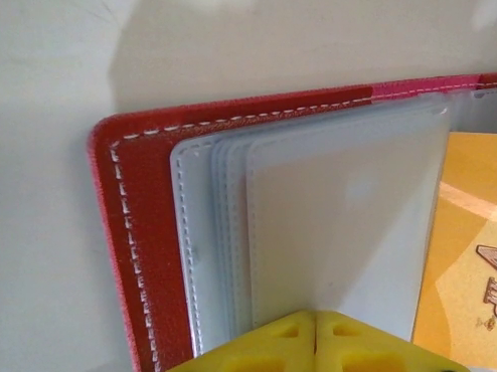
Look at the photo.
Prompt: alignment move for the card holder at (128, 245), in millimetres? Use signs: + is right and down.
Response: -31, -35

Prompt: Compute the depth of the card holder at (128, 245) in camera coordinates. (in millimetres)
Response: 65

